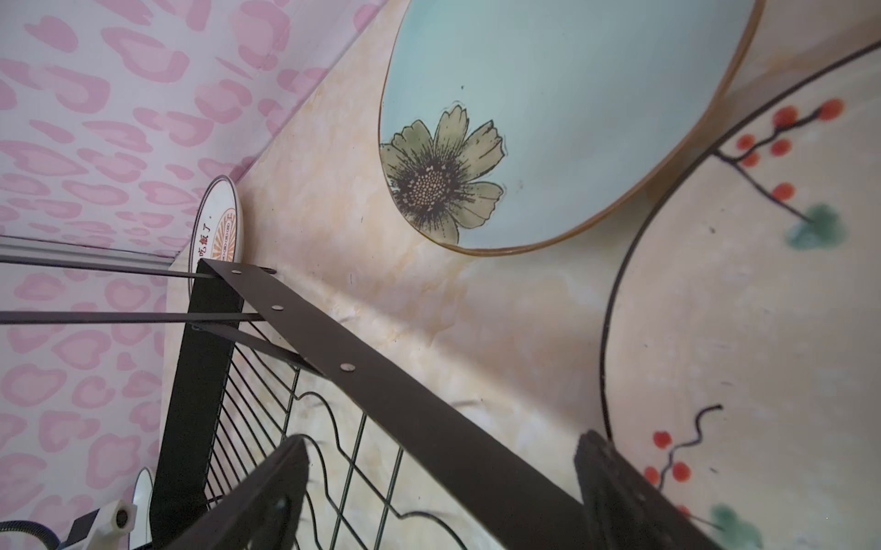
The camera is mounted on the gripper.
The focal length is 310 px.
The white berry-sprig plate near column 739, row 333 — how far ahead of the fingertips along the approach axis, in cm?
2.6

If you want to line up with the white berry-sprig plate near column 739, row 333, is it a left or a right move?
right

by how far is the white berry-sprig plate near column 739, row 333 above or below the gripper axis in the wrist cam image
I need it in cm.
up: 2.2

